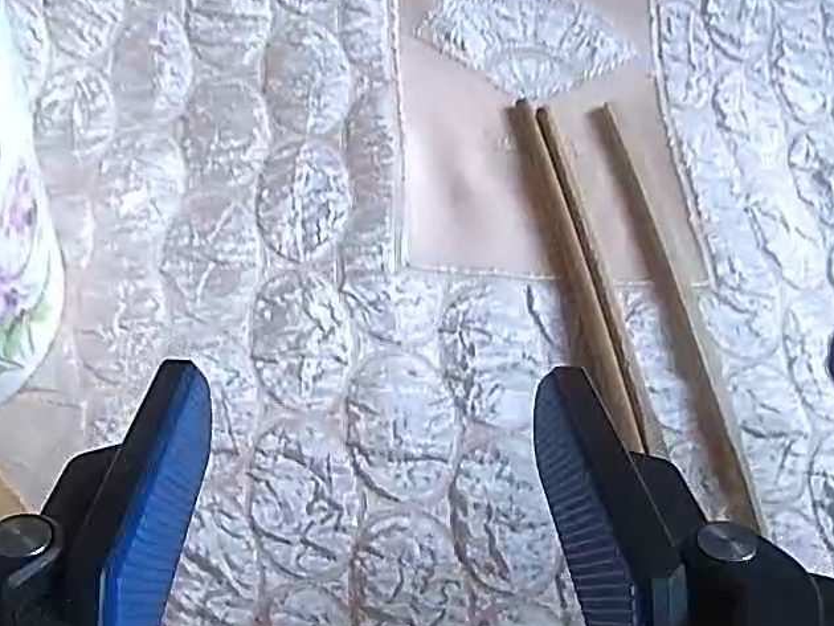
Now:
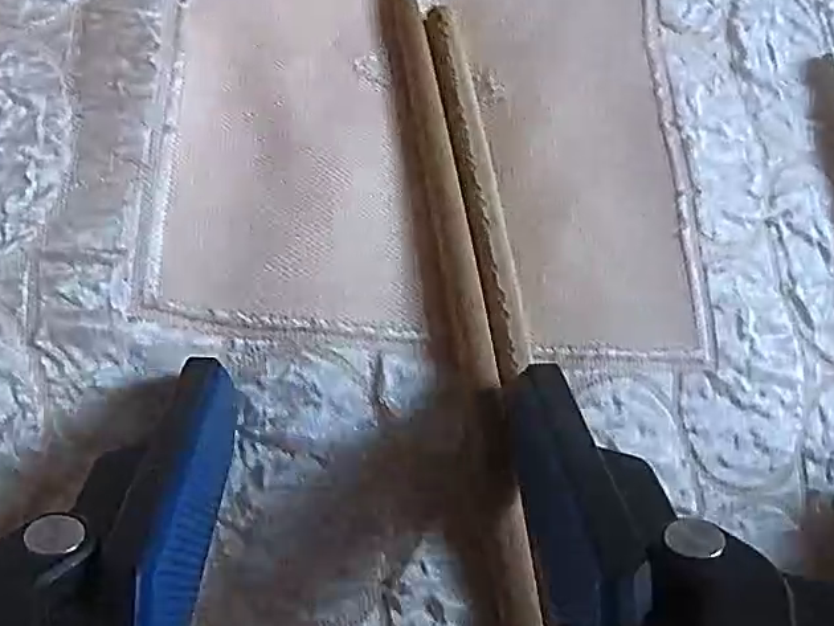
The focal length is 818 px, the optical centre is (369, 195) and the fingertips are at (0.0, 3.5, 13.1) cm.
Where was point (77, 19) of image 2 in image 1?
[342, 127]
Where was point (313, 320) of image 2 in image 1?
[492, 272]
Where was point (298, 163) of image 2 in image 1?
[473, 197]
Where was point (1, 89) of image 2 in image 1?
[306, 165]
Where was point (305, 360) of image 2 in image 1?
[491, 292]
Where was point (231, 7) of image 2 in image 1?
[426, 117]
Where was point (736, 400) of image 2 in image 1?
[734, 307]
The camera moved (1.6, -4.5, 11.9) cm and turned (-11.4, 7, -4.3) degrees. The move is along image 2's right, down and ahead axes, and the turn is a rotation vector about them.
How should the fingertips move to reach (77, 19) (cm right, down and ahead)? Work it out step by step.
In image 1: (342, 127)
Lens distortion: too large to triangulate
Depth ≈ 14.4 cm
Right of the camera ≈ -5.5 cm
Down from the camera ≈ -3.3 cm
From the fingertips = (right, down, depth) - fingertips = (-5.5, -3.3, 14.4) - (0.0, 3.5, 13.1) = (-5.5, -6.8, 1.3) cm
Between the fingers? no
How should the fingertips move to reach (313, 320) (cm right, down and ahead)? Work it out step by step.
In image 1: (492, 272)
Lens distortion: small
Corrected for the turn = (492, 272) rotated by (11.4, -7, 4.3) degrees = (391, 114)
Parallax in y = 114 - 320 = -206 px
Pixels from centre = 114 - 195 = -81 px
Depth = (focal length × move down - pixels from centre × move ahead) / parallax = (818 × (-4.5) - (-81) × 11.9) / (-206) = (-3681 - (-963.9)) / (-206) = -2717.1 / (-206) = 13.2 cm
Right of the camera = (x - centre x) × depth / focal length = (313 - 369) × 13.2 / 818 = -0.9 cm
Down from the camera = (y - centre y) × depth / focal length = (320 - 195) × 13.2 / 818 = 2.0 cm
From the fingertips = (right, down, depth) - fingertips = (-0.9, 2.0, 13.2) - (0.0, 3.5, 13.1) = (-0.9, -1.5, 0.1) cm
Between the fingers? maybe
